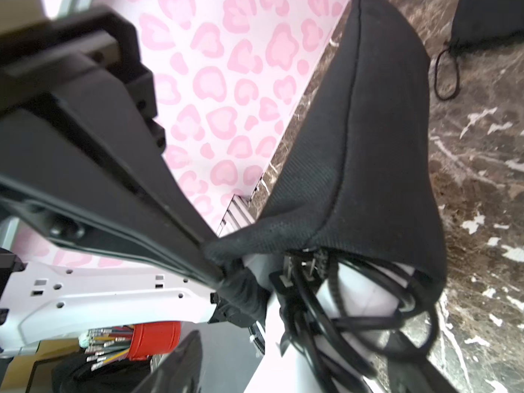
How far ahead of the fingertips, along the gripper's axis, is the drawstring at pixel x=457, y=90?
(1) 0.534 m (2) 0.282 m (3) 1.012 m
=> 2
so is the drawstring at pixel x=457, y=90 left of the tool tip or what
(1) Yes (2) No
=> 2
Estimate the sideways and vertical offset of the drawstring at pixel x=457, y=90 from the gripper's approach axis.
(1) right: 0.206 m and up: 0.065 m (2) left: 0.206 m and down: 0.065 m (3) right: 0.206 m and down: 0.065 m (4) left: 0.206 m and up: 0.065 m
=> 1
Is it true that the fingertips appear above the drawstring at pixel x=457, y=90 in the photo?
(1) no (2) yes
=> 1
